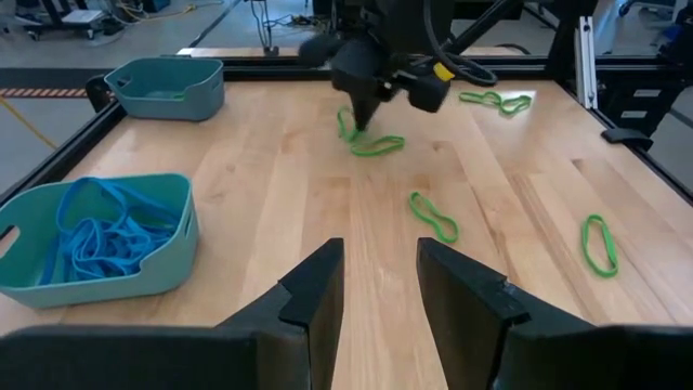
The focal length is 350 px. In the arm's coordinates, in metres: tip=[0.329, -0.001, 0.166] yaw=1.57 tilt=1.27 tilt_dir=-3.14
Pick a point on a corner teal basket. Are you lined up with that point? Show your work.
Corner teal basket: at (27, 212)
Spot straight below the gripper: below the picture
Gap right in the picture: about -0.295 m
Gap up in the picture: about 0.158 m
Picture right, in the arm's axes = (cos(yaw), sin(yaw)) = (cos(1.57), sin(1.57)) = (0.001, 1.000)
Picture up, in the arm's axes = (-sin(yaw), cos(yaw)) = (-1.000, 0.001)
Move = gap right * picture right + gap up * picture up = -0.295 * (0.001, 1.000) + 0.158 * (-1.000, 0.001) = (-0.158, -0.295) m
Target = tip + move = (0.329, -0.001) + (-0.158, -0.295) = (0.171, -0.296) m
Distance to move = sqrt((-0.158)^2 + (-0.295)^2) = 0.335 m
Lined up (within 0.02 m)? 0.335 >= 0.02, so no
